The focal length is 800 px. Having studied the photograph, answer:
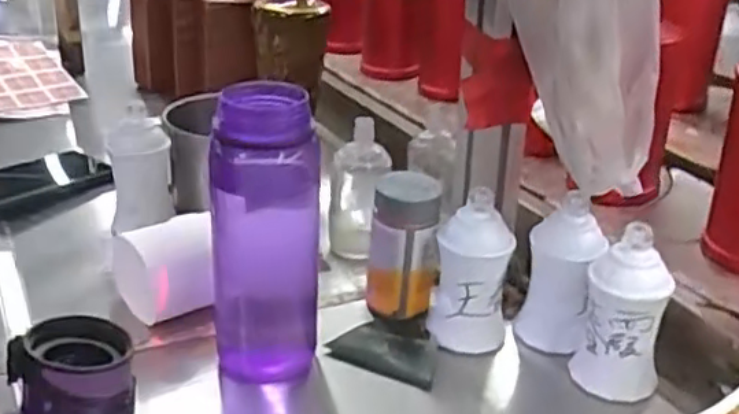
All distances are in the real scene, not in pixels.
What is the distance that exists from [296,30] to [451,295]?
47.5cm

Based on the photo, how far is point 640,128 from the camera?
0.486 meters

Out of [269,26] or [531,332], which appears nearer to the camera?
[531,332]

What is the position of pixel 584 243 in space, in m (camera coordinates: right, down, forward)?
(0.157, 0.026, 0.580)

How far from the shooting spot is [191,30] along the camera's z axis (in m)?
1.089

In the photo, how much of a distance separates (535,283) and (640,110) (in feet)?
0.564

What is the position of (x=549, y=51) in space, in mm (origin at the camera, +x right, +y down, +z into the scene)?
(119, -103, 527)

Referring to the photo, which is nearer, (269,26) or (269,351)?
(269,351)

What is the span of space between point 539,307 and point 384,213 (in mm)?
138

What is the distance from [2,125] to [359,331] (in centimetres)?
62.7

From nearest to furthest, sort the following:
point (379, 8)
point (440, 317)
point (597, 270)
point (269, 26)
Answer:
point (597, 270), point (440, 317), point (269, 26), point (379, 8)

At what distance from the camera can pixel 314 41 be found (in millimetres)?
960

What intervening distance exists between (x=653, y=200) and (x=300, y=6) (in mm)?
449

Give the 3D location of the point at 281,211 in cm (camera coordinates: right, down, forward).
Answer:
(-6.4, 0.4, 58.3)

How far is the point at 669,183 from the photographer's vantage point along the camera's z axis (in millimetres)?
808

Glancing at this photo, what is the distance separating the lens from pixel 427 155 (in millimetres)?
720

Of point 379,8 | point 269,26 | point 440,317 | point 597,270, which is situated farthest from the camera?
point 379,8

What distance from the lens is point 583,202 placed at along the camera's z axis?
0.563 metres

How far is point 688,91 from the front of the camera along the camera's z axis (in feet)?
3.319

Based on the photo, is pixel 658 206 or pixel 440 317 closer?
pixel 440 317

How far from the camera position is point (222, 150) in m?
0.499

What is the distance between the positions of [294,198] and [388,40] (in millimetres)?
648

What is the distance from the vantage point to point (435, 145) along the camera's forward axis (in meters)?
0.715
